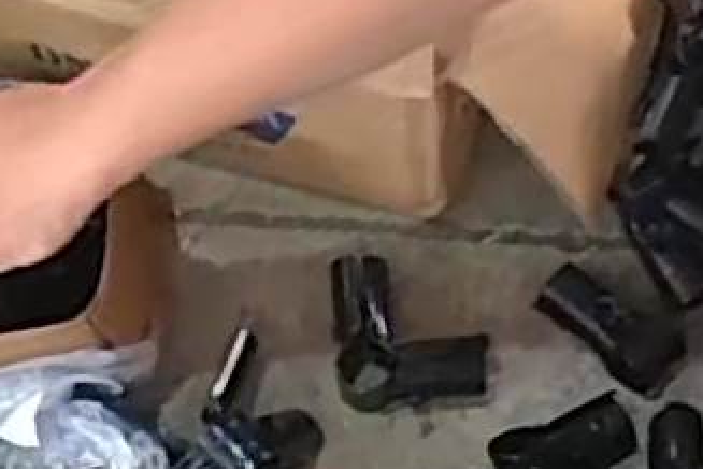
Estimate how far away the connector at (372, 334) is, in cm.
74.0
